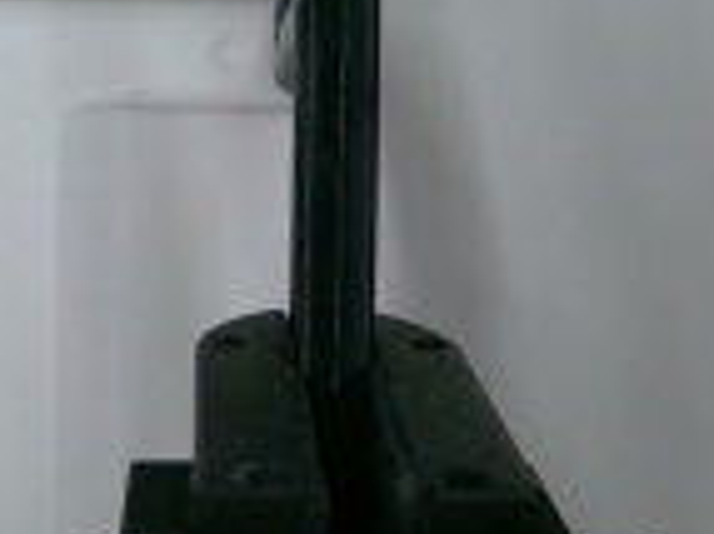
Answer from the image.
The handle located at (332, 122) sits 94 mm from the camera.
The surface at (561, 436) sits 180 mm from the camera.
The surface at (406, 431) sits 87 mm from the camera.
